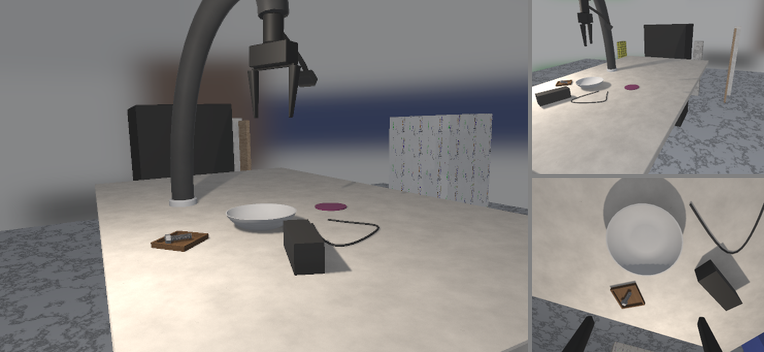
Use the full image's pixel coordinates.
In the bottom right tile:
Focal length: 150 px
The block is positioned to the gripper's right.
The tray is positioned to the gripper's left.
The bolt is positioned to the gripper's left.
